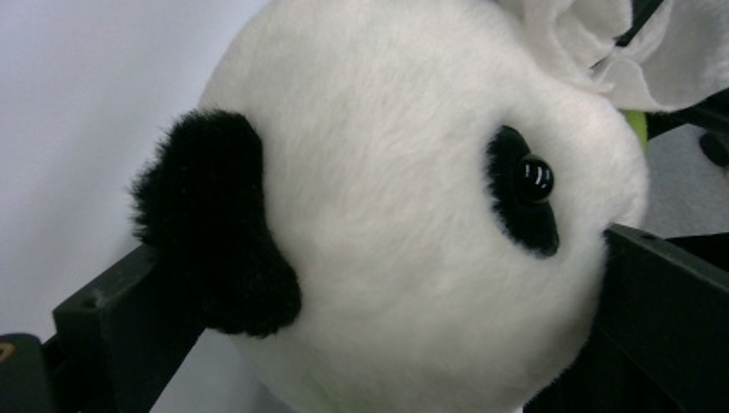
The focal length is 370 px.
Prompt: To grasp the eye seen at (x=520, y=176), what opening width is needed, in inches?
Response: approximately 0.5 in

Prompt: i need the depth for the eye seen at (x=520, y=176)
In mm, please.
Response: approximately 70 mm

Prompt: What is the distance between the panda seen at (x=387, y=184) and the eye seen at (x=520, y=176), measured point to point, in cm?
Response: approximately 2.5 cm

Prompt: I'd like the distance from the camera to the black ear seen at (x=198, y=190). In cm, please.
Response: approximately 5.9 cm

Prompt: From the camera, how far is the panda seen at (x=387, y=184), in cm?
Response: approximately 6.9 cm

